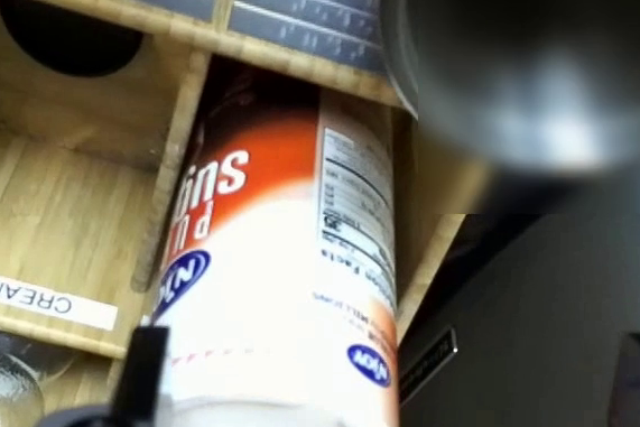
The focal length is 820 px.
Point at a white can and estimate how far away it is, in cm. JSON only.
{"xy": [275, 307], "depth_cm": 21.9}
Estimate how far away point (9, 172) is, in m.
0.364
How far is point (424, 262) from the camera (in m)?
0.287
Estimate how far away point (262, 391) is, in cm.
20.1
